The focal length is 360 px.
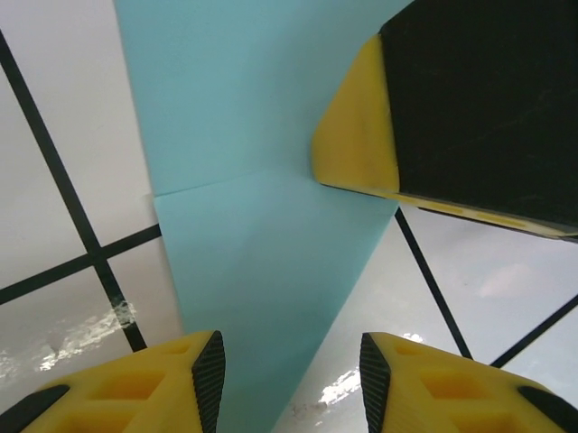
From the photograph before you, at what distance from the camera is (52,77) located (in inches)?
4.33

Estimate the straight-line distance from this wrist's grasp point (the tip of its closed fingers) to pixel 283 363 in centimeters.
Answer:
2.6

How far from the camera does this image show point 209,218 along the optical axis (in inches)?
4.59

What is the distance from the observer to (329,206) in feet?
0.424

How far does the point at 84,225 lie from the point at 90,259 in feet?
0.034

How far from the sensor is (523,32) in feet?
0.198

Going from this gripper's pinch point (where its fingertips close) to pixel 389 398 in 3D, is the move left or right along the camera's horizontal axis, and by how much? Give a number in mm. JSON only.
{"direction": "right", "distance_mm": 19}

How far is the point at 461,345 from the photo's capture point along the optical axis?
5.34 inches

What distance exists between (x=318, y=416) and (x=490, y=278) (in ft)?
0.289

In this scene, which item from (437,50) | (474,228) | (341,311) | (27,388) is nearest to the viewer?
(437,50)

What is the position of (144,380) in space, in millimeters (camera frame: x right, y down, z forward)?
(-29, 32, 71)

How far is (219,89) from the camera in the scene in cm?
12.5

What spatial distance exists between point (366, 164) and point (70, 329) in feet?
0.304

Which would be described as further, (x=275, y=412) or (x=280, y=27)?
(x=280, y=27)

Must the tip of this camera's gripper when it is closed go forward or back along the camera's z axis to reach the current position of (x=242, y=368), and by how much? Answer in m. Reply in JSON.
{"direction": "forward", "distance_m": 0.018}

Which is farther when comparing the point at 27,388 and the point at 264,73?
the point at 264,73

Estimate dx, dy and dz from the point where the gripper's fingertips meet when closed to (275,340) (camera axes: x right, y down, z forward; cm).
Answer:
(-0.5, 0.6, 2.3)

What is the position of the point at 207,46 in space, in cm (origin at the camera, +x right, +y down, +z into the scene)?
(-2.8, -6.1, 12.6)

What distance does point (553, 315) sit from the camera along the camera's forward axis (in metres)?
0.151

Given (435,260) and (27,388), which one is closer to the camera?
(27,388)

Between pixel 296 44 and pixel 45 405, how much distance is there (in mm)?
132

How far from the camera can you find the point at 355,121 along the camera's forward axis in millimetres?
83

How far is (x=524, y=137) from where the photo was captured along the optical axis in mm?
60

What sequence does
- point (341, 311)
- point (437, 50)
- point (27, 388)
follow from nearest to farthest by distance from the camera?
point (437, 50)
point (27, 388)
point (341, 311)

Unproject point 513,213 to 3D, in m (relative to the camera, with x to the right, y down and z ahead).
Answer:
(0.039, -0.001, 0.062)

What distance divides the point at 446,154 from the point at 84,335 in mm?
105

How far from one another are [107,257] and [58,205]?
2.1 cm
